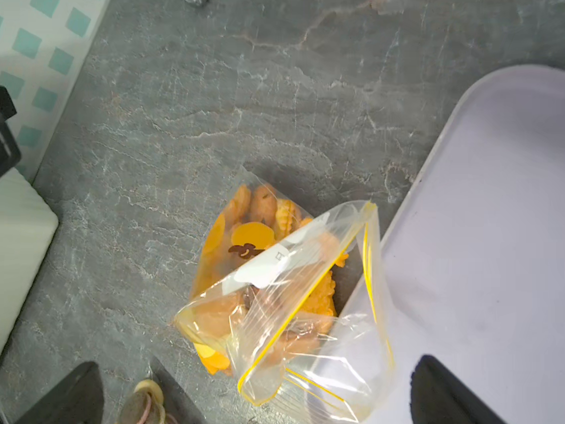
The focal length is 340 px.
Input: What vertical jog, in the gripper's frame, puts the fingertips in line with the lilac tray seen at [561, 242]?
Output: Move 2.4 centimetres down.
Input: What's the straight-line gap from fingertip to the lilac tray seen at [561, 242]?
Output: Around 21.1 centimetres to the lilac tray.
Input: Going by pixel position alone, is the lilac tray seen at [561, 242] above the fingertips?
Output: Yes.
